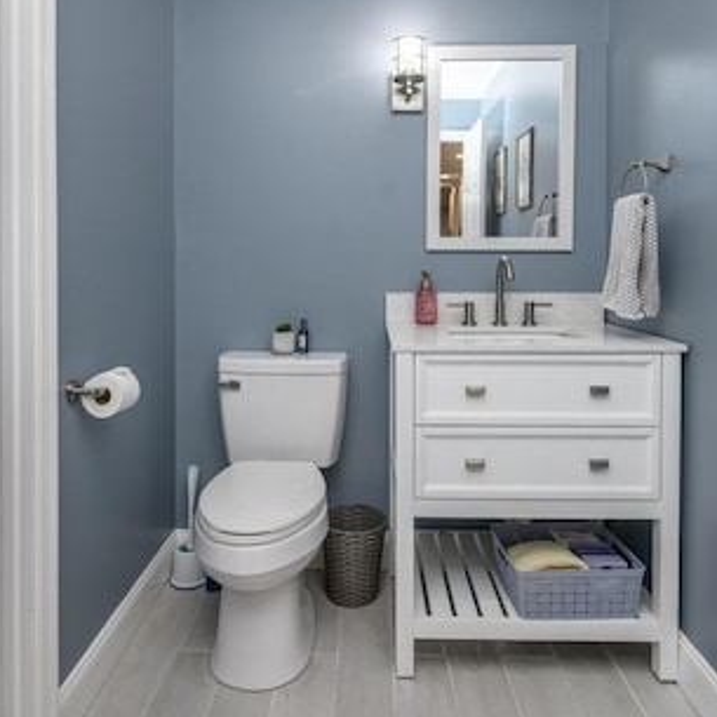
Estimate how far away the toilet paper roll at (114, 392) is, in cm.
138.2
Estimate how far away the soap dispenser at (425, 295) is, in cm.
209.2
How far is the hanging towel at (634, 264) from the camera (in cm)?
160.1
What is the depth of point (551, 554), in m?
1.634
